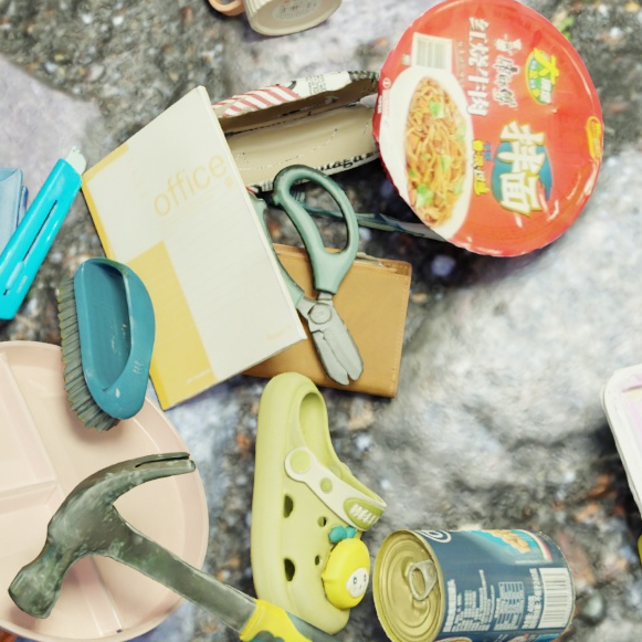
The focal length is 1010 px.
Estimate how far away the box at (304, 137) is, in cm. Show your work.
Opposite edges: (218, 121), (377, 80)
Actual span across the line of sight ≈ 12.9 cm
Span in pixels = √((377 - 218)² + (121 - 80)²) = 164 px
Depth = focal length × actual span / span in pixels = 1010 × 12.9 / 164 = 79.4 cm
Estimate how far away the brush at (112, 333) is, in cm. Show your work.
Opposite edges: (103, 257), (103, 430)
Actual span across the line of sight ≈ 12.8 cm
Span in pixels = 430 - 257 = 173 px
Depth = focal length × actual span / span in pixels = 1010 × 12.8 / 173 = 74.7 cm
